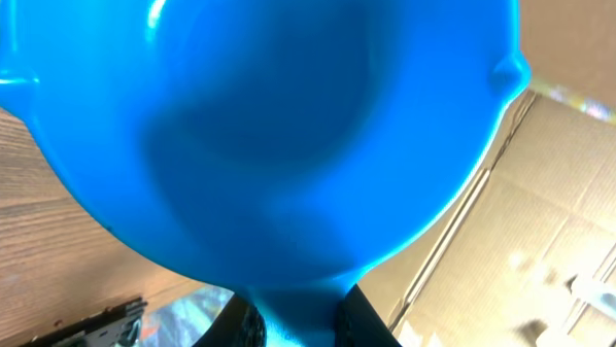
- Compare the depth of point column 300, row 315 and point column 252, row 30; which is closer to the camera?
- It's point column 300, row 315.
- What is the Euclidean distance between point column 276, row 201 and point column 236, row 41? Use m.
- Roughly 0.049 m in a straight line.
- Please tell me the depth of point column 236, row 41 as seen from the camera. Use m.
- Around 0.099 m.
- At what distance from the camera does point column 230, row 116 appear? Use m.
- Approximately 0.098 m.
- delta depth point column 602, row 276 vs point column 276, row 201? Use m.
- It's 0.613 m farther away.
